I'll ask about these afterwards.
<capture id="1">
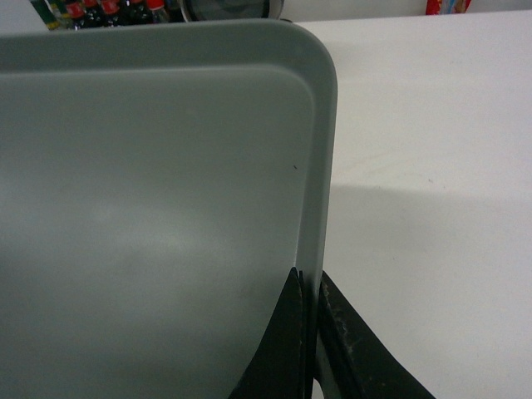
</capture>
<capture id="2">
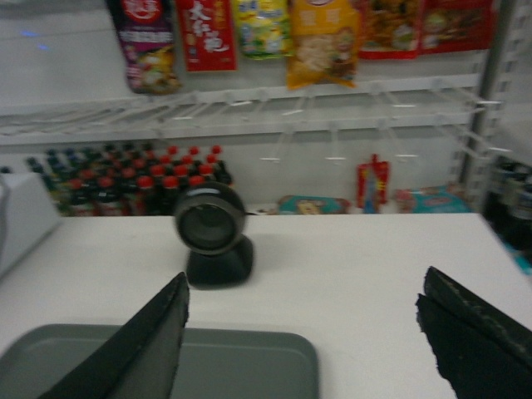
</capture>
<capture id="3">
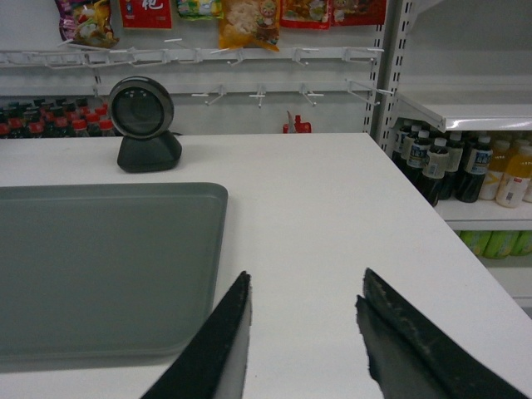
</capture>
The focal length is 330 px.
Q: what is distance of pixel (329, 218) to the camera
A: 16.3 inches.
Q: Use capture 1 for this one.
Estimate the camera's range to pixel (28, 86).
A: 6.5 inches.
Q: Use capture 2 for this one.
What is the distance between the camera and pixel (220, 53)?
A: 34.4 inches.
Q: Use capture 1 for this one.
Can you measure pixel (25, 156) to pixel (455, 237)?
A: 10.4 inches.
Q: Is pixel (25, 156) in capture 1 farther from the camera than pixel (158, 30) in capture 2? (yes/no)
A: No.
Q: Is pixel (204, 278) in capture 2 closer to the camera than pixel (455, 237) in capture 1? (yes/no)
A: No.
